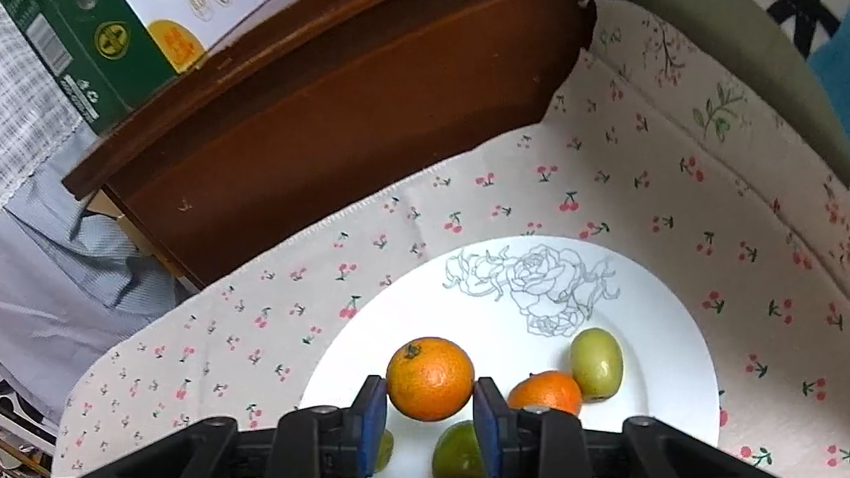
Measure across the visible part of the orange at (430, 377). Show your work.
True span: about 2.6 cm
Edges: (430, 337), (430, 421)
Span in the image = 421 - 337 = 84 px
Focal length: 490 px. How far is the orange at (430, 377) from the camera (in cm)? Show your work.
Distance = focal length * true span / span in the image = 490 * 2.6 / 84 = 15.2 cm
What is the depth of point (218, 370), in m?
0.328
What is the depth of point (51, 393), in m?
0.566
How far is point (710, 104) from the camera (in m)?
0.191
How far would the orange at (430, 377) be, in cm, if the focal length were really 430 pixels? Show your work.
Distance = focal length * true span / span in the image = 430 * 2.6 / 84 = 13.3 cm
